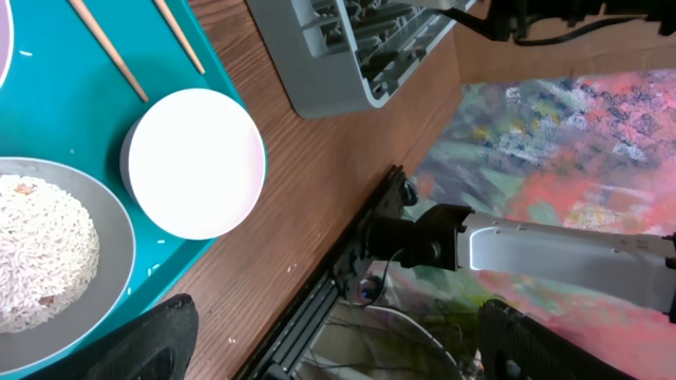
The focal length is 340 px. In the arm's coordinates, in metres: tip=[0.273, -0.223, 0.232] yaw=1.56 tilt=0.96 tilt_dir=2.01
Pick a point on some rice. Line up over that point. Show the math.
Rice: pixel (48, 232)
Where the gripper would land: (76, 217)
Error right in the picture: about -0.016 m
Error up in the picture: about -0.007 m
Picture right, in the arm's axes = (cos(yaw), sin(yaw)) = (cos(1.56), sin(1.56)) = (0.011, 1.000)
Picture up, in the arm's axes = (-sin(yaw), cos(yaw)) = (-1.000, 0.011)
Move = error right * picture right + error up * picture up = -0.016 * (0.011, 1.000) + (-0.007) * (-1.000, 0.011) = (0.007, -0.016) m
Goal = tip + move = (0.273, -0.223) + (0.007, -0.016) = (0.280, -0.239) m
Distance to move = sqrt(0.007^2 + (-0.016)^2) = 0.017 m
Lined up to begin with (within 0.02 m)? 0.017 < 0.02, so yes
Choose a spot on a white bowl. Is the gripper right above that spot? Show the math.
White bowl: pixel (193, 149)
Where the gripper would land: (76, 217)
Error right in the picture: about 0.088 m
Error up in the picture: about 0.050 m
Picture right, in the arm's axes = (cos(yaw), sin(yaw)) = (cos(1.56), sin(1.56)) = (0.011, 1.000)
Picture up, in the arm's axes = (-sin(yaw), cos(yaw)) = (-1.000, 0.011)
Move = error right * picture right + error up * picture up = 0.088 * (0.011, 1.000) + 0.050 * (-1.000, 0.011) = (-0.049, 0.089) m
Goal = tip + move = (0.273, -0.223) + (-0.049, 0.089) = (0.224, -0.134) m
Distance to move = sqrt((-0.049)^2 + 0.089^2) = 0.102 m
Lined up (within 0.02 m)? 0.102 >= 0.02, so no
